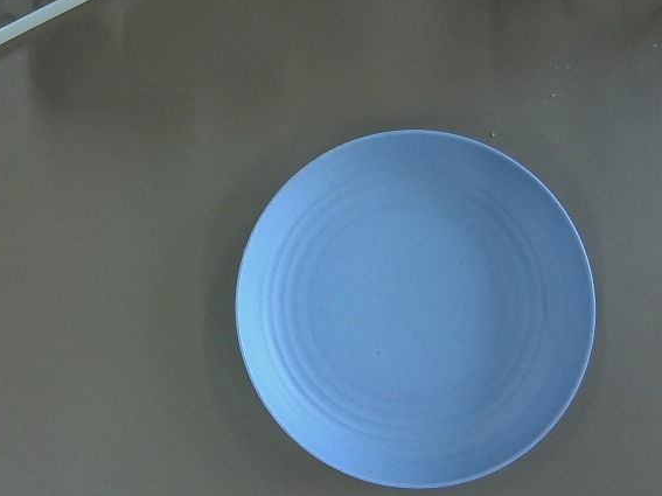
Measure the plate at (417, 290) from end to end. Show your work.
Physical span ≈ 22.9 cm
Edge pixels: (236, 309), (594, 309)
Span in the image = 594 − 236 = 358 px
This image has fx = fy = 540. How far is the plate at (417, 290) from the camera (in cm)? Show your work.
Distance = focal length × physical span / span in the image = 540 × 22.9 / 358 = 34.5 cm
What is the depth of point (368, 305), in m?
0.368
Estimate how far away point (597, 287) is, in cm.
36.7
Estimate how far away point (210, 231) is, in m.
0.379
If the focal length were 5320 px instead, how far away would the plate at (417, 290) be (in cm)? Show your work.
Distance = focal length × physical span / span in the image = 5320 × 22.9 / 358 = 340.3 cm
